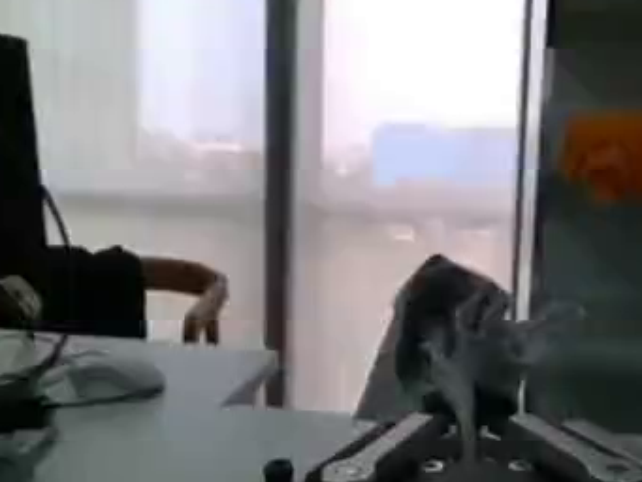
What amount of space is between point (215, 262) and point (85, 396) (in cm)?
123.9

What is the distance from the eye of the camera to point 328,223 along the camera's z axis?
181.4cm

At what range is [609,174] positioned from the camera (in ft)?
3.331

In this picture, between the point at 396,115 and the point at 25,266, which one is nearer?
the point at 25,266

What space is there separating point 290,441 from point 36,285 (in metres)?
1.255

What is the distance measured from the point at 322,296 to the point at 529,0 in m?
0.987

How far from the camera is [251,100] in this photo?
6.092 ft

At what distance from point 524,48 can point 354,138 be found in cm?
52.5

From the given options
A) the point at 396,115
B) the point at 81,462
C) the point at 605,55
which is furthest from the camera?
the point at 396,115

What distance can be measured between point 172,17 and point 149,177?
18.47 inches

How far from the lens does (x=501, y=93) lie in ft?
5.282

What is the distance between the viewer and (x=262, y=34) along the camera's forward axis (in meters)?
1.825

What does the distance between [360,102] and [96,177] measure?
85.0 cm

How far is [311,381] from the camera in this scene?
6.166 feet

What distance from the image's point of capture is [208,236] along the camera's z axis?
1.943 metres

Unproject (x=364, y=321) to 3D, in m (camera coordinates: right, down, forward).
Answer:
(0.131, 0.233, 1.810)

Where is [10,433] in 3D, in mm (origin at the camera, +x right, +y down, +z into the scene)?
(-278, 177, 616)

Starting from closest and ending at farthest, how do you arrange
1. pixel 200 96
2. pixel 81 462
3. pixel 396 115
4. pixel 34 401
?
pixel 81 462
pixel 34 401
pixel 396 115
pixel 200 96

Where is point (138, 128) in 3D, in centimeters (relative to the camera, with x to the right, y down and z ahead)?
(-52.9, -33.2, 196.7)

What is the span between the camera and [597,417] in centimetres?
140.4

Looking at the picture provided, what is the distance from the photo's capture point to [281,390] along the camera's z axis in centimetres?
191.1

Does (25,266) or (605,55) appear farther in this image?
(605,55)

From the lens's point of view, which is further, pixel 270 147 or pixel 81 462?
pixel 270 147
